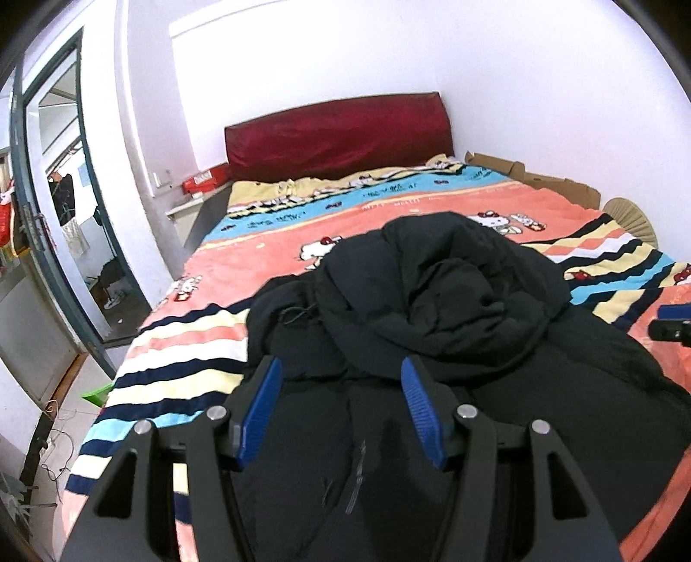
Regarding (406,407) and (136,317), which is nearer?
(406,407)

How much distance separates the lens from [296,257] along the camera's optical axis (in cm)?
70.1

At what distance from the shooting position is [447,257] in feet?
0.900

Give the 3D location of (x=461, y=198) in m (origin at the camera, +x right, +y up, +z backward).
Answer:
(0.483, 0.374, -0.950)

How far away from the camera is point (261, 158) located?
1420mm

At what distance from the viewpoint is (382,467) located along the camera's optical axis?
0.563 ft

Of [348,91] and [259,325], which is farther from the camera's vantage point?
[348,91]

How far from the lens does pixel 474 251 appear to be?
0.272 metres

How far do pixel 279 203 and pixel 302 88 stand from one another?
0.849 metres

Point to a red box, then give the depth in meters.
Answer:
[203, 180], 1.306 meters

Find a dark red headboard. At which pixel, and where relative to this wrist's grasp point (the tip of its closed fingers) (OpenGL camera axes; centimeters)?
(341, 133), offset (-0.1, 98.7, -127.6)

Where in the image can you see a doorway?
(64, 194)

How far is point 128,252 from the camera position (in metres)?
1.041

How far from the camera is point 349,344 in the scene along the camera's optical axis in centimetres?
25.5

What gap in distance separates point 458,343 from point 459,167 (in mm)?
1387

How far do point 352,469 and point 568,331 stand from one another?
319mm

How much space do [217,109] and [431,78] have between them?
147.9cm

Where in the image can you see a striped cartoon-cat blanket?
[388, 216]

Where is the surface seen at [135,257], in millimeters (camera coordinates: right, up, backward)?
(-1068, 175, -1065)

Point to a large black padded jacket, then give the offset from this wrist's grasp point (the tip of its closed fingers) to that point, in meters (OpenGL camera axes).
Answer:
(441, 294), offset (0.096, 0.031, -0.112)

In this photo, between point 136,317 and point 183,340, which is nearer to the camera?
point 183,340

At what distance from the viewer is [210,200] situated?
132.1 cm
